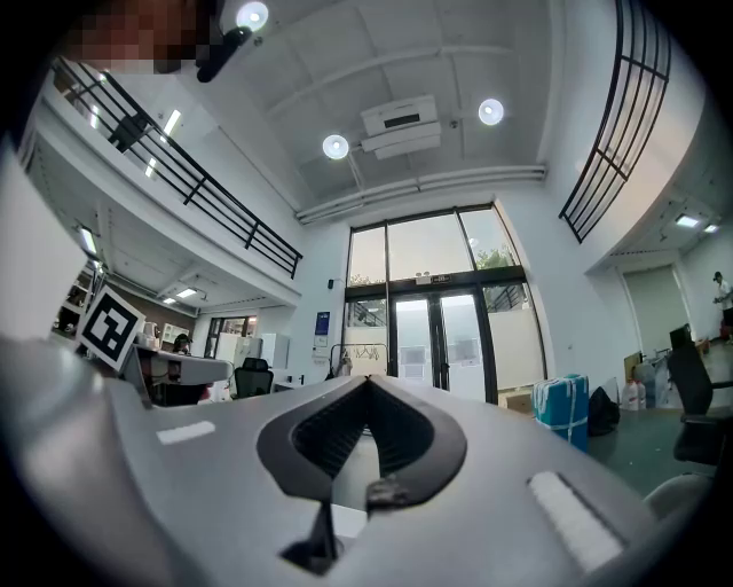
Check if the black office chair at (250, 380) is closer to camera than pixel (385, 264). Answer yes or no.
yes
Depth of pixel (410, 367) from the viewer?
2.57 m
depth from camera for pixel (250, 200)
2.71 m
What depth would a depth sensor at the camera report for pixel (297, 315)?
3.37 m
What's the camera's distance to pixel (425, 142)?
2.66 m
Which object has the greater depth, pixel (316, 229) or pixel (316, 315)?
pixel (316, 229)
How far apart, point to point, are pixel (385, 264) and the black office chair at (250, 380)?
2.94 m
